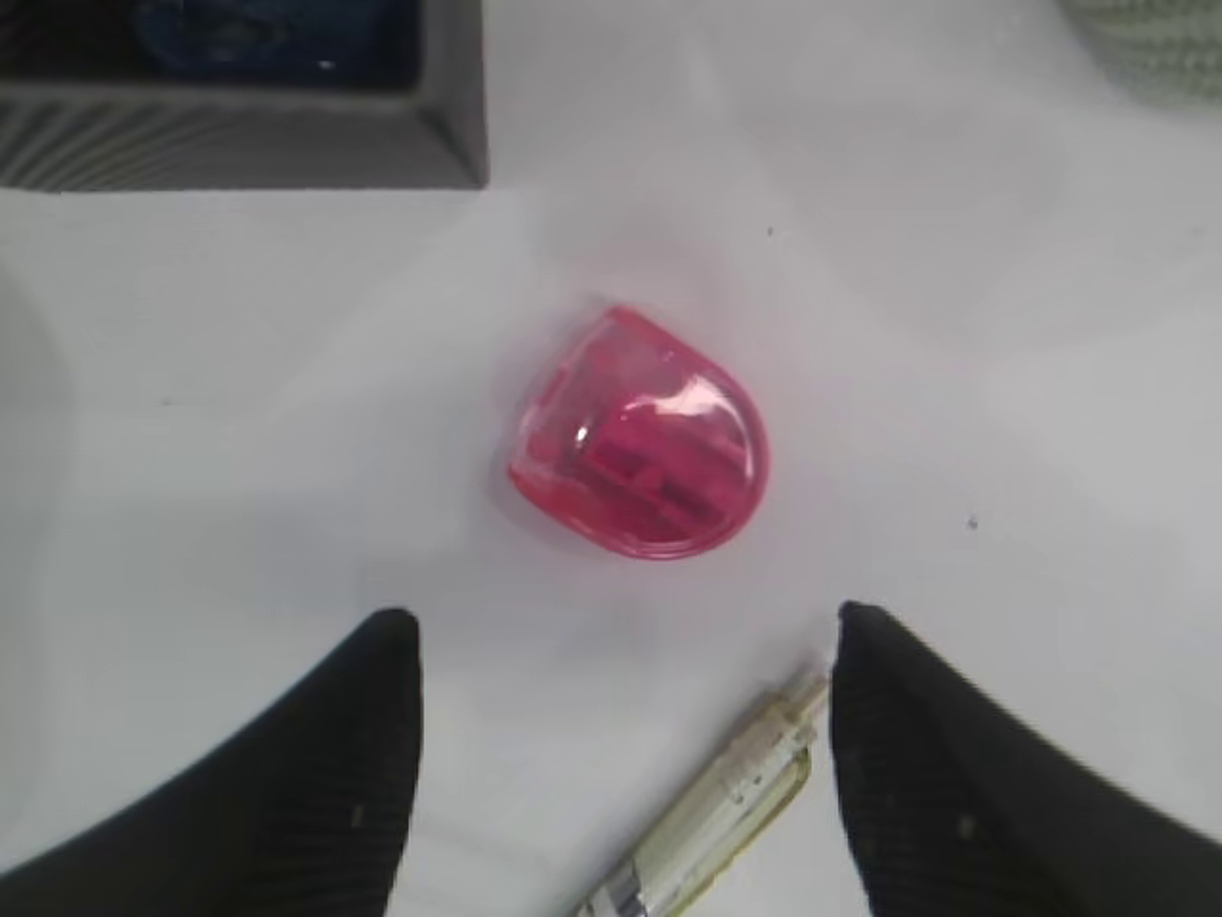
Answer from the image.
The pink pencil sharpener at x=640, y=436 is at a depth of 15.3 centimeters.
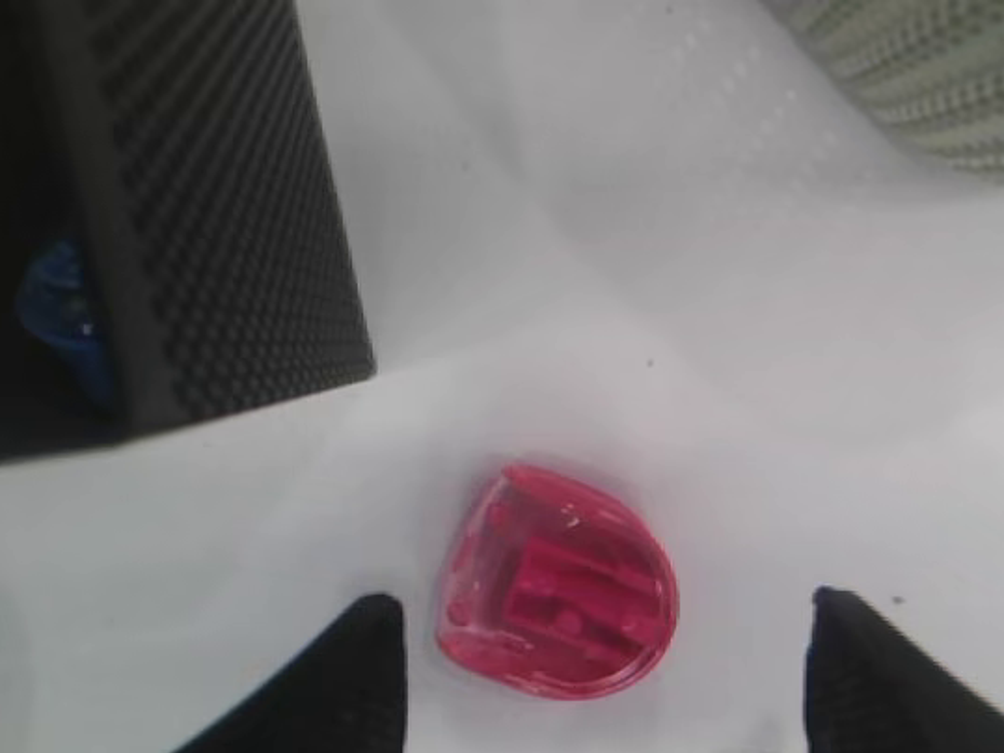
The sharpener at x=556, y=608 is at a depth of 15.7 centimeters.
